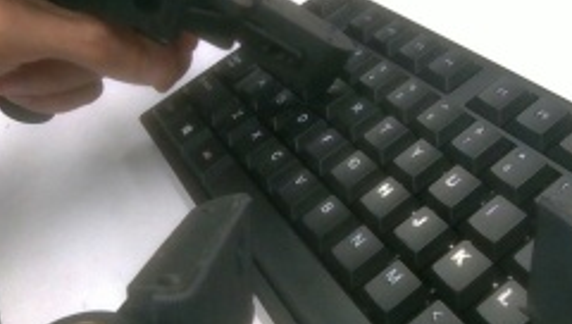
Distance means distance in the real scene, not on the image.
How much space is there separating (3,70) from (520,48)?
0.215 m

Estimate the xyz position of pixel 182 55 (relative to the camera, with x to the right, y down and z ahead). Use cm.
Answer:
(-4.0, -4.1, 21.1)

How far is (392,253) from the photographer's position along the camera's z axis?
0.162 metres

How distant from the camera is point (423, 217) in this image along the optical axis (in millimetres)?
163

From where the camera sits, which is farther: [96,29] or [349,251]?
[96,29]

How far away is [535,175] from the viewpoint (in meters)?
0.157

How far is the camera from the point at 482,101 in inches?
7.35

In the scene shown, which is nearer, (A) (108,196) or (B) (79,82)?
(B) (79,82)

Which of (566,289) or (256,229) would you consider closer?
(566,289)

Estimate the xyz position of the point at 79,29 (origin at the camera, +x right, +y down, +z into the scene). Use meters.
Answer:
(-0.071, -0.046, 0.192)

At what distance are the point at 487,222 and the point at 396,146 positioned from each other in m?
0.049

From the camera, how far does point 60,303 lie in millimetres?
226

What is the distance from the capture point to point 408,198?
0.561ft

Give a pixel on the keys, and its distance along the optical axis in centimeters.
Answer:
(420, 158), 18.0 centimeters

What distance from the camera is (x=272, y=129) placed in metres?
0.227

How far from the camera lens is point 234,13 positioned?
190 millimetres

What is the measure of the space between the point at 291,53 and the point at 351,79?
3.3 centimetres

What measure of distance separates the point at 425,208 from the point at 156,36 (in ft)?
0.349
